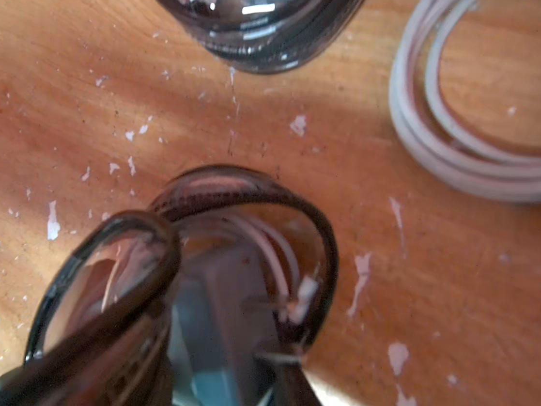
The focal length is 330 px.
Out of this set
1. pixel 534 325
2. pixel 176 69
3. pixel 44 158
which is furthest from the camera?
pixel 44 158

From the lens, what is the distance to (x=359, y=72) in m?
0.118

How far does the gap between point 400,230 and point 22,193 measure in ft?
0.627

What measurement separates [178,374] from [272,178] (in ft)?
0.231

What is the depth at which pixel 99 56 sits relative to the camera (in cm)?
15.1

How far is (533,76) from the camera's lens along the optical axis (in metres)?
0.106

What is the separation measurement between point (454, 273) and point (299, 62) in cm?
8.3

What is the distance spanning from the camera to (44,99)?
16.2cm

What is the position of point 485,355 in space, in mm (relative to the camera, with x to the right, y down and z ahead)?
(63, 42, 110)

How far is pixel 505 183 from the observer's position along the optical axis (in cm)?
10.0

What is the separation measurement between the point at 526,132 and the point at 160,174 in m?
0.129

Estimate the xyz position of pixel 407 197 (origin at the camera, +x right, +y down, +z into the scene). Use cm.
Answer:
(4.4, -0.2, 11.5)

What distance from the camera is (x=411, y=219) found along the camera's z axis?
11.5 cm

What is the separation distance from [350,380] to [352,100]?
9.1 cm

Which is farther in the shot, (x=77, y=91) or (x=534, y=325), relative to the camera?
(x=77, y=91)

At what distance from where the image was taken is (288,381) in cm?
8.5

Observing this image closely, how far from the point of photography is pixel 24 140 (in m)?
0.166

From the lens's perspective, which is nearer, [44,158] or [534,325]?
[534,325]

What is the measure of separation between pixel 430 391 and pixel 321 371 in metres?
0.033

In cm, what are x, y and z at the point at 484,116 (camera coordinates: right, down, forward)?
(6.5, -2.5, 10.9)

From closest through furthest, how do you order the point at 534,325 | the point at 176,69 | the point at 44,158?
the point at 534,325 → the point at 176,69 → the point at 44,158

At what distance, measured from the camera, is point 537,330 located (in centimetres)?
10.7
